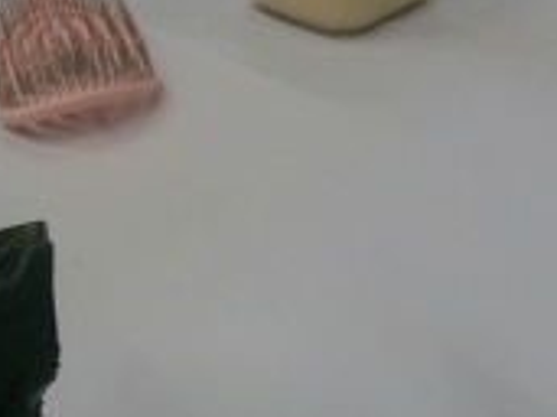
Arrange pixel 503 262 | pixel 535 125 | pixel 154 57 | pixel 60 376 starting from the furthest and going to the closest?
pixel 154 57 > pixel 535 125 > pixel 503 262 > pixel 60 376

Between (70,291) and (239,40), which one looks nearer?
(70,291)

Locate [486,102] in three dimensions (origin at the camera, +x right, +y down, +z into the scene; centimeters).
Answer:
(8.9, -4.5, 30.1)

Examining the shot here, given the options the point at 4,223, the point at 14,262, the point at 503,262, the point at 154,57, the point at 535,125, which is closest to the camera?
the point at 14,262

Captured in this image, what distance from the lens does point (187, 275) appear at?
22.7 cm

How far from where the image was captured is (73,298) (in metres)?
0.222

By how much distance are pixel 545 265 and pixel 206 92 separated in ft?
0.556

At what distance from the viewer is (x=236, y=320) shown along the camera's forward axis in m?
0.210

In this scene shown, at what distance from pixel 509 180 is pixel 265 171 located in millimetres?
90

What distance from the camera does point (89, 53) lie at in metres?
0.324

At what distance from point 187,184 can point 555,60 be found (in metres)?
0.183

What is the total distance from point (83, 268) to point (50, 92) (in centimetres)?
9.8

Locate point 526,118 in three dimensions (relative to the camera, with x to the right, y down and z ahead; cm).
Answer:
(10.2, -3.7, 29.0)

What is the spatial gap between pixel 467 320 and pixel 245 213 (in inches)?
3.40

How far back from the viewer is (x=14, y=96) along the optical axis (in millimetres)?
304

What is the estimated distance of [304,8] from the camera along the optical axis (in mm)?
355

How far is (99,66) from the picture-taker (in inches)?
12.29

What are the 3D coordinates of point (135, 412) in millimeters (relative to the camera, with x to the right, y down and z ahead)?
(-38, 54, 187)

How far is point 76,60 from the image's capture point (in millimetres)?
319

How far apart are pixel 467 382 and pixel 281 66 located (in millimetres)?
194

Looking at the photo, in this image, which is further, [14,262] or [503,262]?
[503,262]

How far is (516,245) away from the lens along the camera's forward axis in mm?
229

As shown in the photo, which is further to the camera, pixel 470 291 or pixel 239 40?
pixel 239 40
